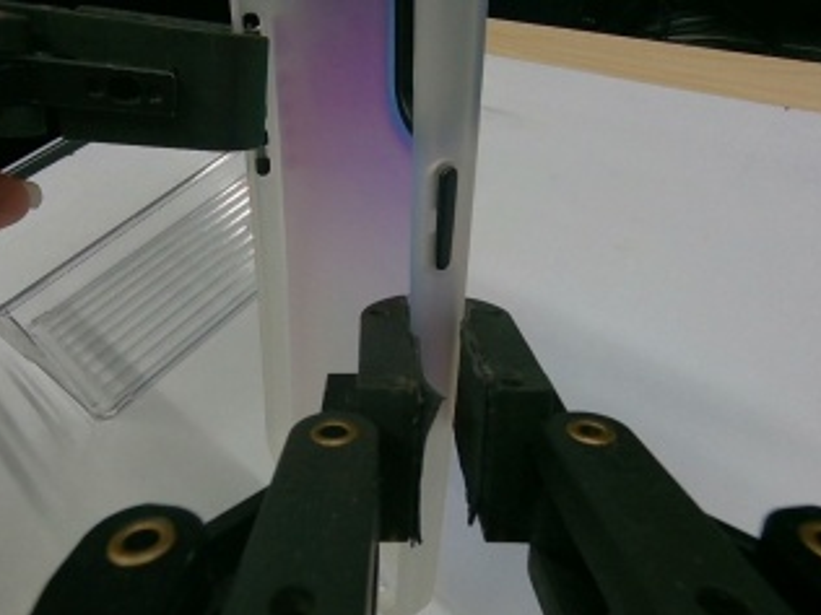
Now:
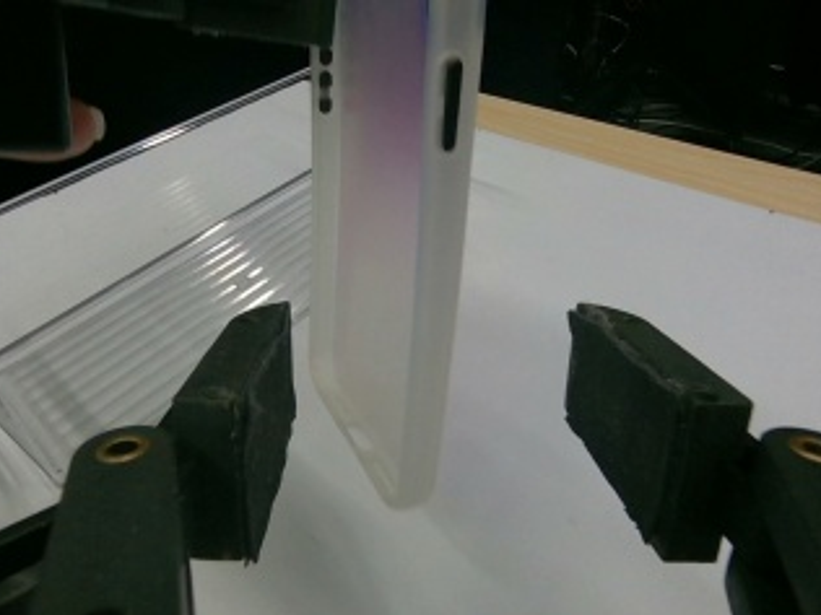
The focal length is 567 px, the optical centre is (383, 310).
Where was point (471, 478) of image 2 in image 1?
hidden
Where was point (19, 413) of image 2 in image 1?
[55, 357]
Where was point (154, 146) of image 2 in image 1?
hidden
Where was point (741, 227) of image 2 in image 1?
[755, 127]
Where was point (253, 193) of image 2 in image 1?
hidden
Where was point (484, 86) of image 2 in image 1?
[500, 15]
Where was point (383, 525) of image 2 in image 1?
hidden
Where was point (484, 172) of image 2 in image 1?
[488, 95]
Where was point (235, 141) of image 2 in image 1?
hidden
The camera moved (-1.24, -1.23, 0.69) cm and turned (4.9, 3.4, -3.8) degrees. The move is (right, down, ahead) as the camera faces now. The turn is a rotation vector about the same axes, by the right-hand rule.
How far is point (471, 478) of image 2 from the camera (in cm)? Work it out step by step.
In image 1: hidden, so can't triangulate
Estimated depth ≈ 21.2 cm
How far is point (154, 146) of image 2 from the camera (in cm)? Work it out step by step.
In image 1: hidden, so can't triangulate
Estimated depth ≈ 44.0 cm
